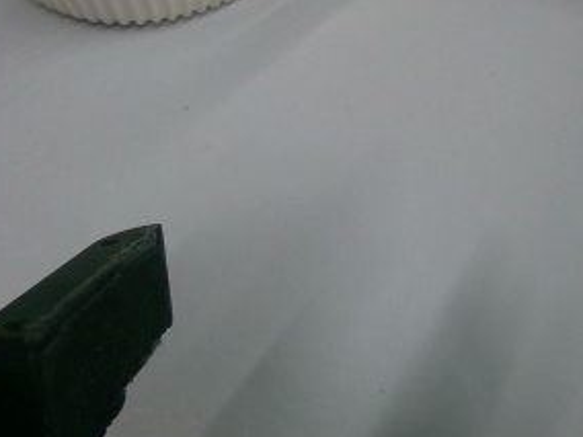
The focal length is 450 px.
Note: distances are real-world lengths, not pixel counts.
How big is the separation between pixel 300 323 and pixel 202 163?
0.073 metres

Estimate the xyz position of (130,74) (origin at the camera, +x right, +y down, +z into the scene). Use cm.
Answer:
(-6.9, -6.2, 20.0)

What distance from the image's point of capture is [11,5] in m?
0.229

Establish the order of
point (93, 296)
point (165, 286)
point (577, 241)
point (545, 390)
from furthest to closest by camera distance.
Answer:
point (577, 241)
point (545, 390)
point (165, 286)
point (93, 296)

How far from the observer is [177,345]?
13.4cm

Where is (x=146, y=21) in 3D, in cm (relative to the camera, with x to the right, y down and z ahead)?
(-6.6, -9.1, 21.2)

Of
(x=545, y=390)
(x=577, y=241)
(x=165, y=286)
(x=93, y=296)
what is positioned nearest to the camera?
(x=93, y=296)

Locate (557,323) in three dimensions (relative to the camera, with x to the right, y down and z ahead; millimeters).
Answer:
(84, 33, 132)

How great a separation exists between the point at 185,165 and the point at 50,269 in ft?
0.182

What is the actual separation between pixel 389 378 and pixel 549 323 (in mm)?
55

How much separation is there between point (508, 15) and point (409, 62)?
7.4 centimetres

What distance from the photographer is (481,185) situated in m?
0.162

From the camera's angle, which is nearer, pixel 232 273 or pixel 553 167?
pixel 232 273

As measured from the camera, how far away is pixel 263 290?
14.3 cm

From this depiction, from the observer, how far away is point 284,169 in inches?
6.66

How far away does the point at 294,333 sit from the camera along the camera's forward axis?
0.442 ft

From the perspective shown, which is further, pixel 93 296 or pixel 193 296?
pixel 193 296

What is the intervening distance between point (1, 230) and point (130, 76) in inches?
3.19

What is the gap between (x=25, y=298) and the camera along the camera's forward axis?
6.6 centimetres

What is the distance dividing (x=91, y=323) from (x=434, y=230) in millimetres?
116

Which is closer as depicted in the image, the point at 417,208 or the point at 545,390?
the point at 545,390

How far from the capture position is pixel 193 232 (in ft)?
0.509

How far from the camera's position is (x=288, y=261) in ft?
0.485
